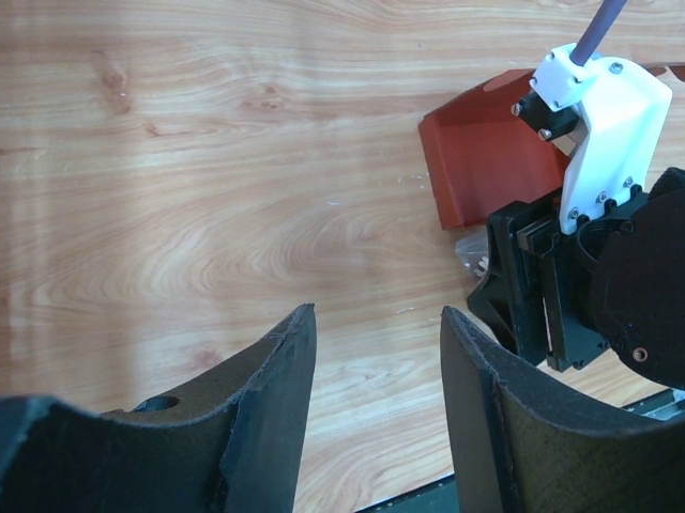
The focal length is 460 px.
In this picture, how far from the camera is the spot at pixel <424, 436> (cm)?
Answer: 30.9 centimeters
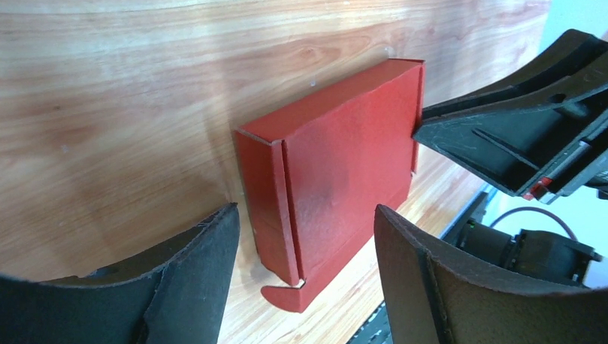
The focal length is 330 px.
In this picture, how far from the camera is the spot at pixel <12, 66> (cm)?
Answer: 8.3 centimeters
